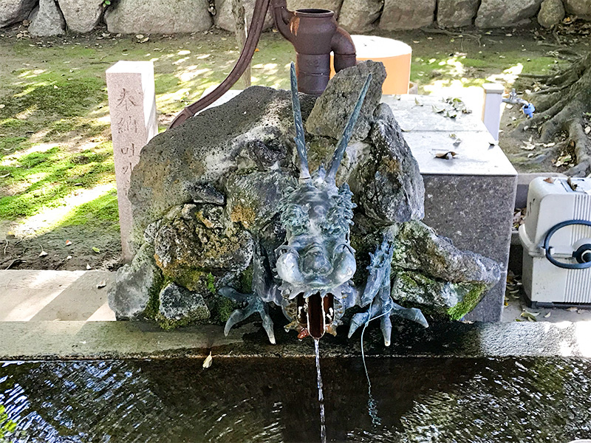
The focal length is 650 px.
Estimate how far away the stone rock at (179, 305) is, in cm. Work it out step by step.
Endpoints: (157, 312), (210, 312)
Actual size ≈ 23.0 cm
Size in the image = 210 - 157 = 53 px
Distance from the camera = focal length · actual size / size in the image = 650 · 23.0 / 53 = 282.1 cm
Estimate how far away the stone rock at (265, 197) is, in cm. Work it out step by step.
Endpoints: (225, 184), (296, 184)
Actual size ≈ 29.2 cm
Size in the image = 296 - 225 = 71 px
Distance from the camera = focal length · actual size / size in the image = 650 · 29.2 / 71 = 267.3 cm
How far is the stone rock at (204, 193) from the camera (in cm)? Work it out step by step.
Endpoints: (187, 191), (224, 195)
Actual size ≈ 16.0 cm
Size in the image = √((224 - 187)² + (195 - 191)²) = 37 px
Distance from the camera = focal length · actual size / size in the image = 650 · 16.0 / 37 = 281.1 cm
